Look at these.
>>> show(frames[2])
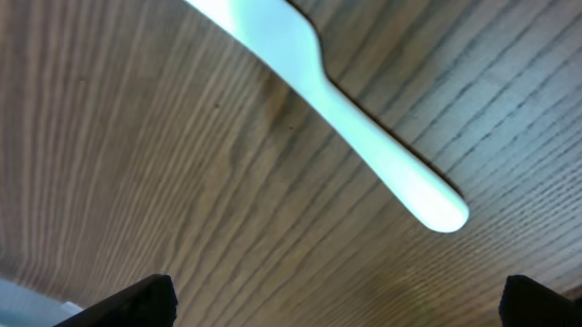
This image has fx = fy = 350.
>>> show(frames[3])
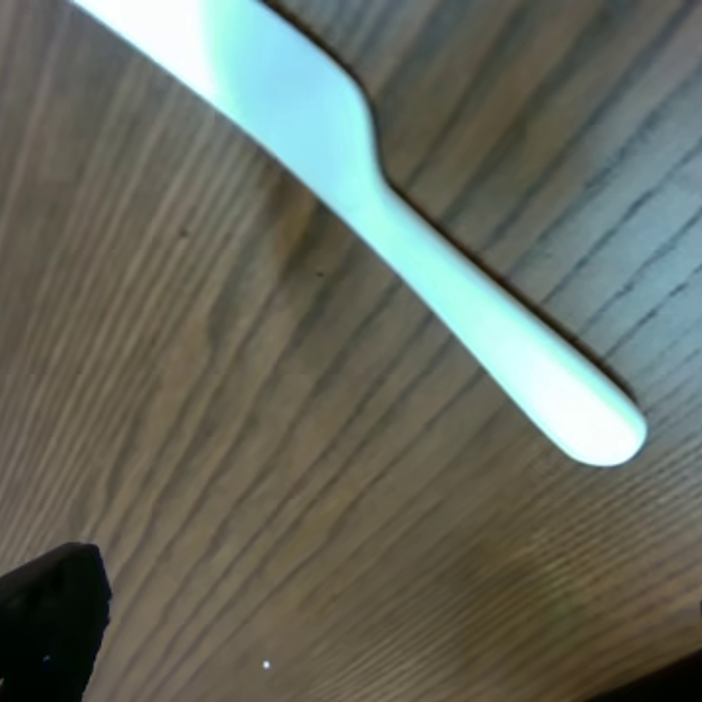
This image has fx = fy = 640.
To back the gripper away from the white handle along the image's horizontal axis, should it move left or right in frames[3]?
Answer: left
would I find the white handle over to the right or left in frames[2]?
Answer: right
